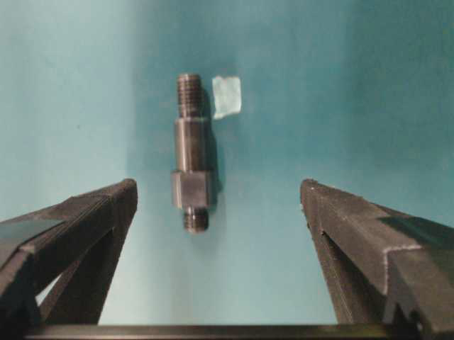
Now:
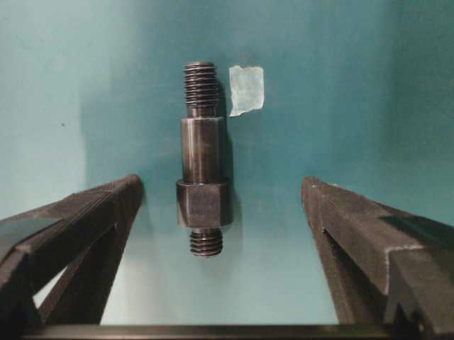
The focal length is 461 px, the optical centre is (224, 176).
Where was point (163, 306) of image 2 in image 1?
[161, 274]
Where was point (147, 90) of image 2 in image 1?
[146, 97]
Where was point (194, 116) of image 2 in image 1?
[184, 117]
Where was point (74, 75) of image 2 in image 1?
[88, 86]
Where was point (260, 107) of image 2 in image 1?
[238, 110]
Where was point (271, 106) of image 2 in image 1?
[247, 109]
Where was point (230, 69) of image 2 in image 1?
[213, 79]
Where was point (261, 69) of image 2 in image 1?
[238, 80]
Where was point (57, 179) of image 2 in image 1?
[74, 170]
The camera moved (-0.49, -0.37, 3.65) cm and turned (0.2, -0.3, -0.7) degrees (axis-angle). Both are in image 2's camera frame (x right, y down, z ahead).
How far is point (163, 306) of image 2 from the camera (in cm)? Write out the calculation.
Same point in image 1: (161, 274)
Lens distortion: small
With the camera's turn undone = (161, 274) rotated by (-0.2, 0.3, 0.7) degrees = (162, 275)
Shift in y = 275 − 306 = -31 px
Pixels from centre = 275 − 176 = 99 px
Depth = (focal length × move down − pixels from centre × move ahead) / shift = (461 × (-0.37) − 99 × 3.65) / (-31) = (-170.57 − 361.35) / (-31) = -531.92 / (-31) = 17.2 cm
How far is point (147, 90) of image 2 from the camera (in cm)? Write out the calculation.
Same point in image 1: (146, 97)
Lens distortion: small
With the camera's turn undone = (146, 97) rotated by (-0.2, 0.3, 0.7) degrees = (149, 98)
Shift in y = 98 − 90 = 8 px, too small to triangulate
Depth ≈ 15.0 cm
